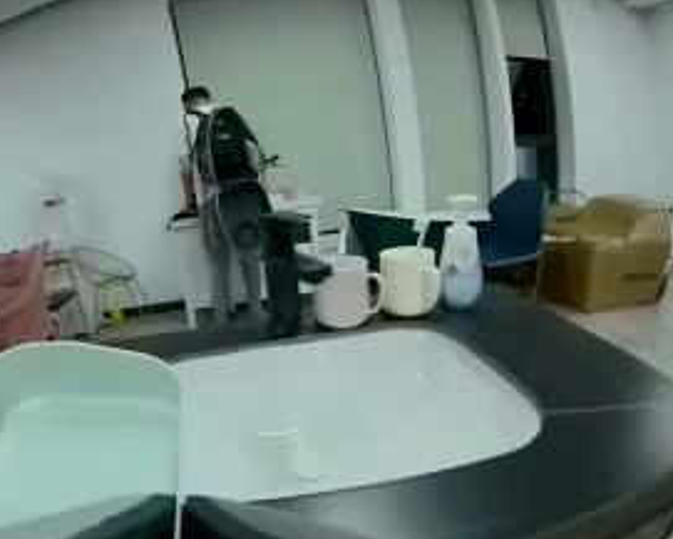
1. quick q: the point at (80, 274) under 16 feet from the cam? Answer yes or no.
Yes.
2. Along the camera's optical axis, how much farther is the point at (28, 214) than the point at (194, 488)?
6.8 feet, approximately.
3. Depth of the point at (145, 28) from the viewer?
Somewhere near 8.1 feet.
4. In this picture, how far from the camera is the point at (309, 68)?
Close to 9.7 feet.
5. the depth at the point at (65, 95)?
Roughly 7.6 feet.
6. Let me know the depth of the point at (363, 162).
It's roughly 10.6 feet from the lens.
